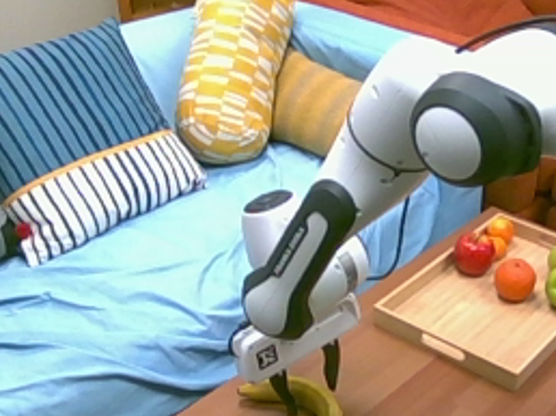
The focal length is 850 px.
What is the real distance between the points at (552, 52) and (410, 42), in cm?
14.6
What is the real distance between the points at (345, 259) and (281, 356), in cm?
21.6
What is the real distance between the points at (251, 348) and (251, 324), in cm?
3.2
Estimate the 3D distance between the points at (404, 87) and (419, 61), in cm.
2.8
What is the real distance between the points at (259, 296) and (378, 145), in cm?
25.6
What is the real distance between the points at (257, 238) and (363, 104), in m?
0.29
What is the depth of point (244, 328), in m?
1.16
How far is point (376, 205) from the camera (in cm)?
91.4
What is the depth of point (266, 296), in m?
1.01
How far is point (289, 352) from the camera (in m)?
1.21
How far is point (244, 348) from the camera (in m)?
1.16
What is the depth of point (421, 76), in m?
0.82
